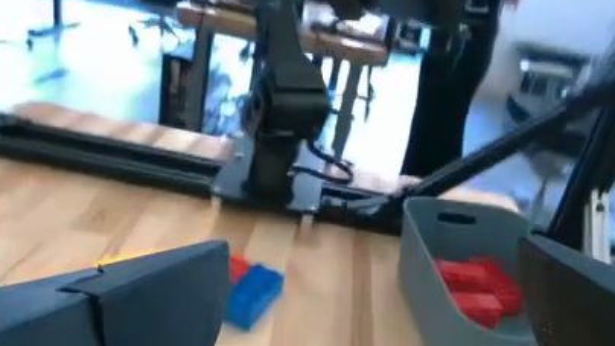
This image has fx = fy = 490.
In the direction the fingers point, how far is the red block @ (x=480, y=305) ahead of the jaws? Use a full sentence.
The approach depth from the fingertips to the red block @ (x=480, y=305) is about 279 millimeters.
In the direction the fingers point, how far is the blue block @ (x=256, y=290) ahead of the jaws? Use a full sentence.
The approach depth from the fingertips to the blue block @ (x=256, y=290) is about 266 millimeters.
In its own camera frame, must the tool tip rise or drop to point straight at the blue block @ (x=256, y=290)? Use a full sentence.
Going by the hand-eye camera, the hand must shift toward the blue block @ (x=256, y=290) down.
how much sideways and how much vertical for the gripper to target the red block @ (x=480, y=305)
Use a full sentence.
Aiming the tool tip at the red block @ (x=480, y=305) without moving forward requires 126 millimeters right and 207 millimeters down.
For alignment with the blue block @ (x=256, y=290), what lateral step should the arm take? Use a full sentence.
The side offset from the fingertips to the blue block @ (x=256, y=290) works out to 72 millimeters left.
